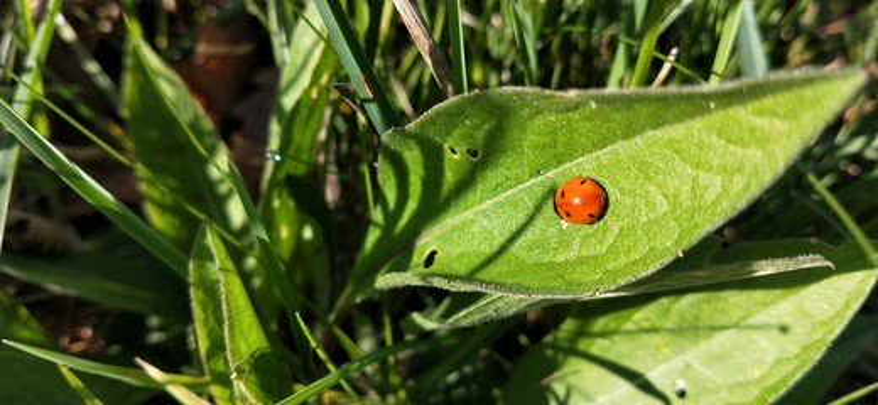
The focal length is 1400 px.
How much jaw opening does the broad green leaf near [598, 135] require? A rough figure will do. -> It's about 3 cm across.
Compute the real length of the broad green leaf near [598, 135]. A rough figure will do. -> My estimate is 7 cm.
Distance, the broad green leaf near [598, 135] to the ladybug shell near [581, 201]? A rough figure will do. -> roughly 1 cm
